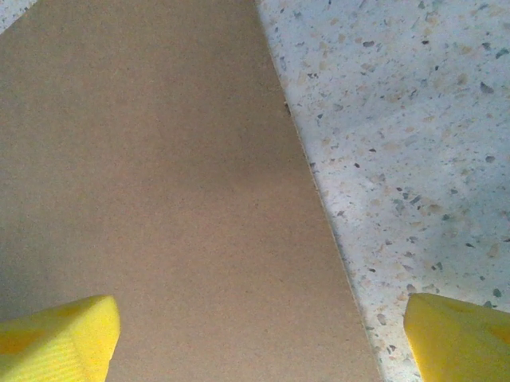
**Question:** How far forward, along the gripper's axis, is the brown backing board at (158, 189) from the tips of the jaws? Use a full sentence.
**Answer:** Moving straight along its axis, the tool tip reaches the level of the brown backing board at (158, 189) after 5.9 cm.

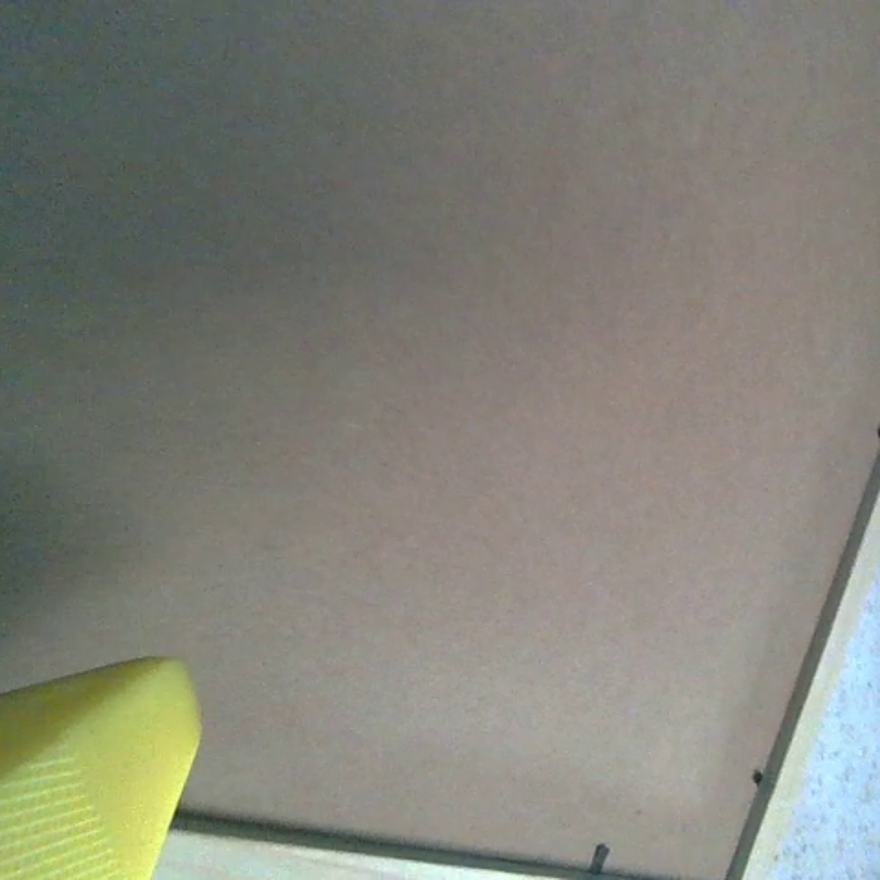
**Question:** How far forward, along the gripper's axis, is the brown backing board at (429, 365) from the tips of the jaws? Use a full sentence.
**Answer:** Moving straight along its axis, the tool tip reaches the level of the brown backing board at (429, 365) after 8.8 cm.

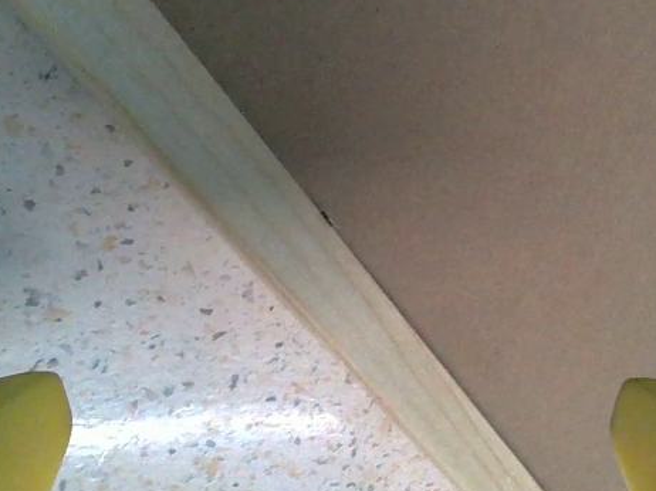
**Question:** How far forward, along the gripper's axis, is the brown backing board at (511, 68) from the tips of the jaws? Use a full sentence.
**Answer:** Moving straight along its axis, the tool tip reaches the level of the brown backing board at (511, 68) after 9.3 cm.

